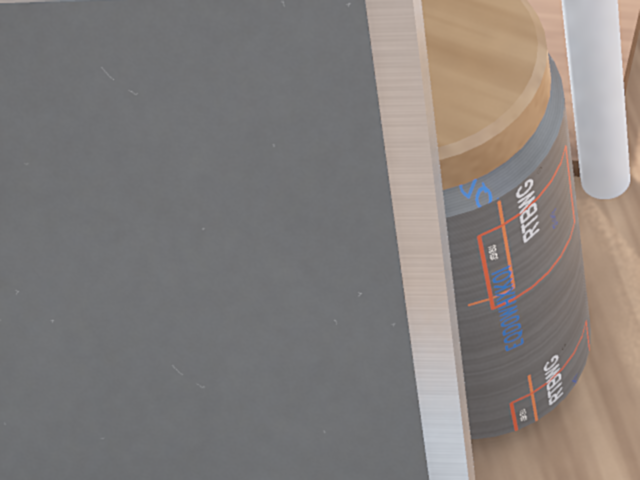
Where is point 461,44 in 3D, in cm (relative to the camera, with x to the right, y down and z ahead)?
(3.3, -4.6, 41.0)

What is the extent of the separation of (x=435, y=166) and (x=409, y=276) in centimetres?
2.7

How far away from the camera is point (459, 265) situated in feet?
1.39

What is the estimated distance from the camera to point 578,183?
543mm

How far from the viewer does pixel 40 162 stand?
1.194ft

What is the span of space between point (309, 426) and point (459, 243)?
0.06m

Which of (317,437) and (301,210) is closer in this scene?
(301,210)

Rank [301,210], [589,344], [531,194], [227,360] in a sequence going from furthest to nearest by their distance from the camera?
[589,344]
[531,194]
[227,360]
[301,210]

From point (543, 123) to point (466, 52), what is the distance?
0.03m

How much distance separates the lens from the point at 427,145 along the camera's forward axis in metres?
0.34

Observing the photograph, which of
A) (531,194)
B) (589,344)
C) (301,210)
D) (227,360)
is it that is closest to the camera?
(301,210)

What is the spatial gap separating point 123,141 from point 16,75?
0.99 inches

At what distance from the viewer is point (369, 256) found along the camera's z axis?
0.36m

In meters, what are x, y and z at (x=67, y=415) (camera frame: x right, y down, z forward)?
(-0.059, 0.041, 0.407)

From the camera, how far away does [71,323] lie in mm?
389

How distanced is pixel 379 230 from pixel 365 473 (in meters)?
0.07

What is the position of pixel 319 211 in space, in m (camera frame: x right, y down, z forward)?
(0.000, -0.006, 0.358)

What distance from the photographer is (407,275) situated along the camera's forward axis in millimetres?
365

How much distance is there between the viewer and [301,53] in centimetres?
33.7

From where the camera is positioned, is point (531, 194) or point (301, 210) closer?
point (301, 210)

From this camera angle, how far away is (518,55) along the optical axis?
1.329ft

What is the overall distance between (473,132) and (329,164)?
0.06m
